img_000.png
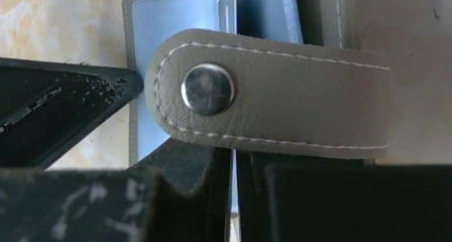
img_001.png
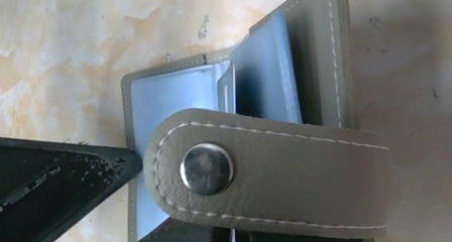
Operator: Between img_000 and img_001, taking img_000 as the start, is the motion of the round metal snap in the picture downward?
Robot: Yes
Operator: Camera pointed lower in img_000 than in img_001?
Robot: Yes
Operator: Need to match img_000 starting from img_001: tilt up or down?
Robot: Down
